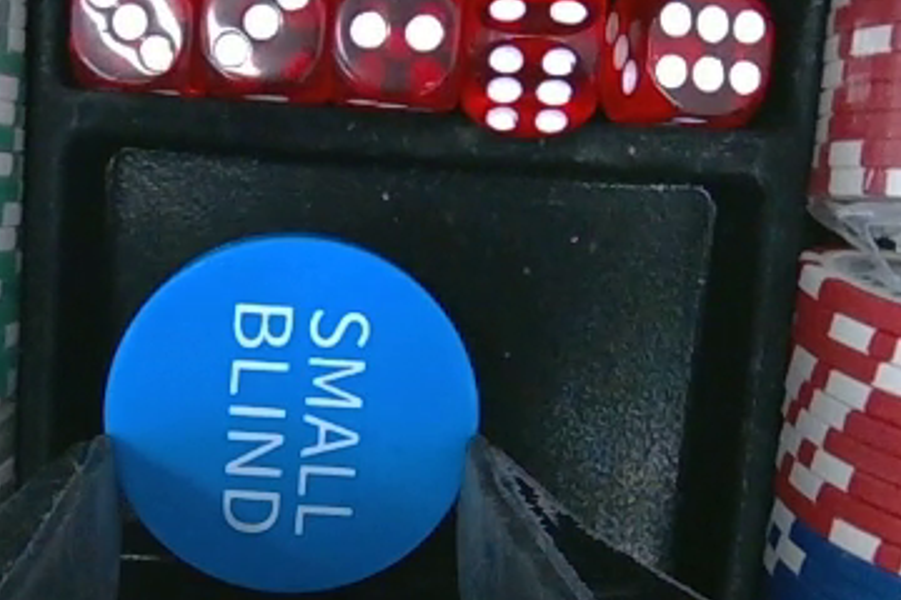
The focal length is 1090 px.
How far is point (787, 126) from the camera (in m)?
0.140
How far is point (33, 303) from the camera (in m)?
0.153
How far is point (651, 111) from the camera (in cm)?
14.1
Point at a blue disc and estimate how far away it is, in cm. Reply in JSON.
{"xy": [291, 396], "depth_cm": 14.2}
